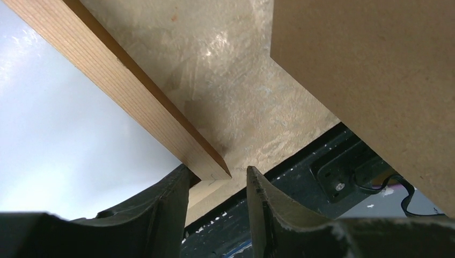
For the wooden strip seen at column 60, row 19, what's the left/right correction for the gripper?
Answer:
Left 6 cm.
What's the along-axis gap between the gripper tips and the wooden strip seen at column 60, row 19?
Answer:
1 cm.
